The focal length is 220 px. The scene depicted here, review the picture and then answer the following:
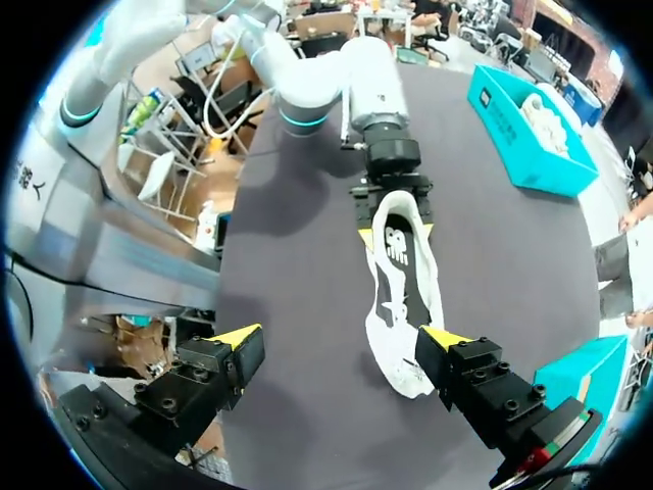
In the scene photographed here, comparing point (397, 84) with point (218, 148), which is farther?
point (218, 148)

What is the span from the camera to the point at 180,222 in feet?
4.600

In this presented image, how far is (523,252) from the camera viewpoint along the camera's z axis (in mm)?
322

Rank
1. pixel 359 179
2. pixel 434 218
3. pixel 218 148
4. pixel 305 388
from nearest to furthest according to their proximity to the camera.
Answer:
pixel 305 388 < pixel 434 218 < pixel 359 179 < pixel 218 148

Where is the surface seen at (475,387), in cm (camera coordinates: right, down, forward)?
(4.7, 4.7, 5.2)

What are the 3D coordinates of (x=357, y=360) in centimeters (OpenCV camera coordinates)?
(2.6, 17.5, 31.2)

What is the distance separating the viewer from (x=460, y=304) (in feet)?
1.039

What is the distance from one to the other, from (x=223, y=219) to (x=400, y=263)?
2.974 feet

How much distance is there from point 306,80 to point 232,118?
140.5 cm

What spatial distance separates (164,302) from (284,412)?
53.9 cm

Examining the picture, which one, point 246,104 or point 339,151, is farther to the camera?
point 246,104

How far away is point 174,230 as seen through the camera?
60.2 cm

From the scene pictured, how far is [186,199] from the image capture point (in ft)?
4.809

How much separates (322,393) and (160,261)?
0.541 m

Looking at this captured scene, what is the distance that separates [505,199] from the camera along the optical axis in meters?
0.360

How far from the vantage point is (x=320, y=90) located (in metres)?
0.261

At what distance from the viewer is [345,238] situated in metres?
0.376
